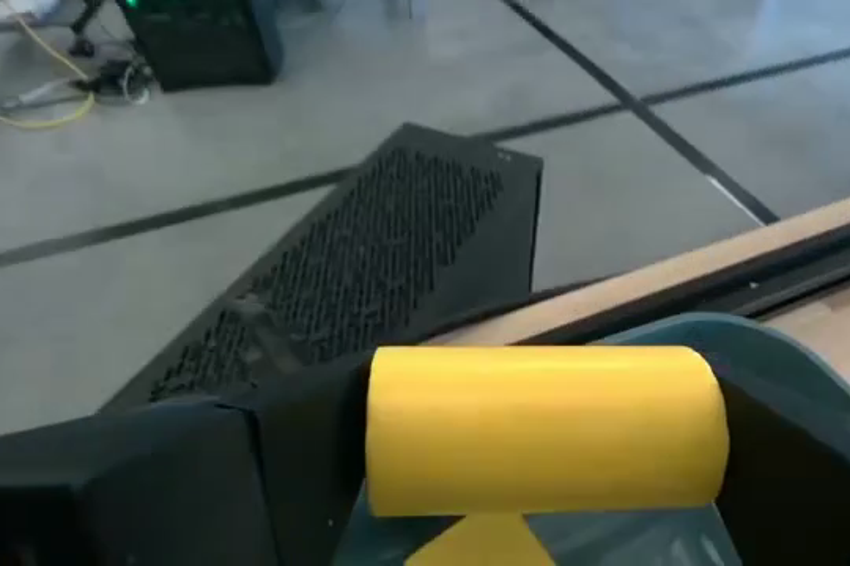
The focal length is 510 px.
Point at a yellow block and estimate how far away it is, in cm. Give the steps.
Position in the image: (521, 430)
Opposite edges: (366, 432), (724, 427)
Size in pixels = sqrt((724 - 366)^2 + (432 - 427)^2) = 358 px
Actual size: about 6.2 cm
Depth = focal length * actual size / size in pixels = 510 * 6.2 / 358 = 8.8 cm
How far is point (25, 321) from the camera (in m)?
1.356
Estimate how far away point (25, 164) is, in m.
1.832
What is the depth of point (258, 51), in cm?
206.4
